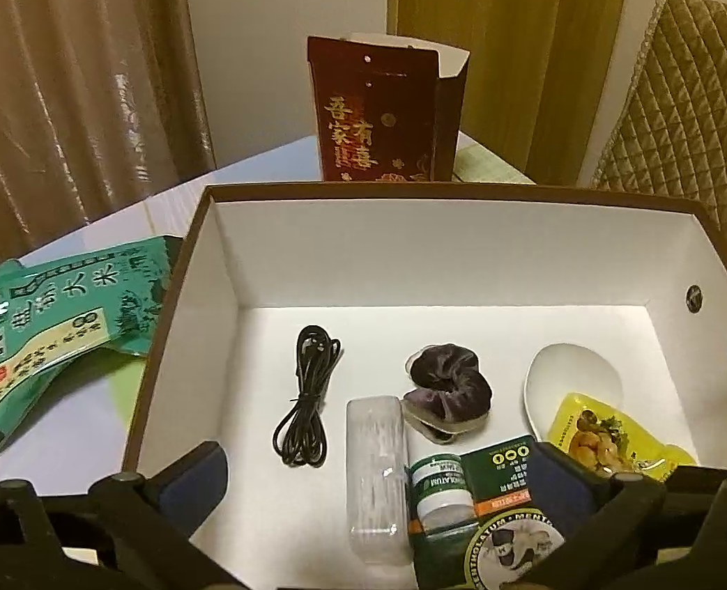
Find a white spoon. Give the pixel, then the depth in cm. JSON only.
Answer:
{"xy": [573, 385], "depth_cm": 32.2}

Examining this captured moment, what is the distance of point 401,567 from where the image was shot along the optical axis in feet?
0.865

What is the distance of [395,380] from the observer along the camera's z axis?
353 mm

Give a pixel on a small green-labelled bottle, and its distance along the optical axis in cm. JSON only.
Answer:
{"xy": [440, 486], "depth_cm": 26.5}

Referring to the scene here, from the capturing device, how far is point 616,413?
0.995 feet

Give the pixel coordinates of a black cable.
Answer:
(308, 399)

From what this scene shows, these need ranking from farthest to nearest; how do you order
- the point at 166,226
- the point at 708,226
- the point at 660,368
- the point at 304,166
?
the point at 304,166, the point at 166,226, the point at 660,368, the point at 708,226

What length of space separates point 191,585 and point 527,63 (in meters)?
0.785

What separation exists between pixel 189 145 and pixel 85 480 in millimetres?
1225

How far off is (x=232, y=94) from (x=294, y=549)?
101.2 centimetres

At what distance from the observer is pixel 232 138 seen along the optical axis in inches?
47.06

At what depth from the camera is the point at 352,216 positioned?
0.329 m

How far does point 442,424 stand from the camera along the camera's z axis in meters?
0.294

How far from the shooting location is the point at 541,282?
37.3cm

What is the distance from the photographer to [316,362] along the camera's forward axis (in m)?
0.338

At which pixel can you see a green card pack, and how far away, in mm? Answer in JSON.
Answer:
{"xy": [503, 472], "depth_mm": 287}

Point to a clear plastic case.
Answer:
(378, 479)

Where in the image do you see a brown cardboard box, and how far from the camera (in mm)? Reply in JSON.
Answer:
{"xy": [444, 256], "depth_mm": 355}

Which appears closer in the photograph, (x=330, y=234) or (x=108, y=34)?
(x=330, y=234)

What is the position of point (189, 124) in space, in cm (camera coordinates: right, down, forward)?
(-47.4, -47.0, 131.8)

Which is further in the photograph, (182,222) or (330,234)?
(182,222)

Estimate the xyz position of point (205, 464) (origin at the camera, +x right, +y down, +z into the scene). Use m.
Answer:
(-0.038, 0.040, 0.116)

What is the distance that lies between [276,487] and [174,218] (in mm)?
288
